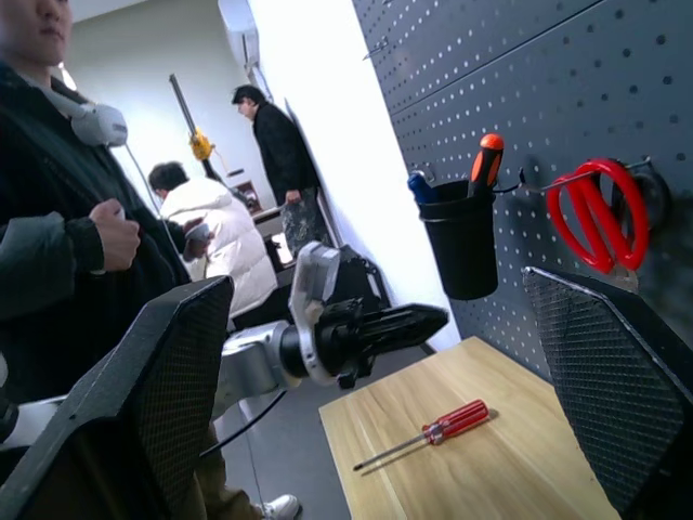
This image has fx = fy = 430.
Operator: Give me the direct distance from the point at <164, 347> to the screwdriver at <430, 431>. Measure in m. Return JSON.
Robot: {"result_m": 0.520}
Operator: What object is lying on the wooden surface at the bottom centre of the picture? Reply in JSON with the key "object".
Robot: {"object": "screwdriver"}
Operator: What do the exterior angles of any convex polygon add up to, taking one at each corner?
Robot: They always add up to 360 degrees.
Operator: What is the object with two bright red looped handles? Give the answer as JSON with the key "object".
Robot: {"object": "scissors"}
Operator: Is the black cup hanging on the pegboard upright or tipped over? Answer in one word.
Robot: Upright
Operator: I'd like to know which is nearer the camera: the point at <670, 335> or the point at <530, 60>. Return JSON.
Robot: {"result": "point at <670, 335>"}
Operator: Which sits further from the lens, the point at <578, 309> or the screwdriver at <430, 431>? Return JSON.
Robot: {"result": "screwdriver at <430, 431>"}
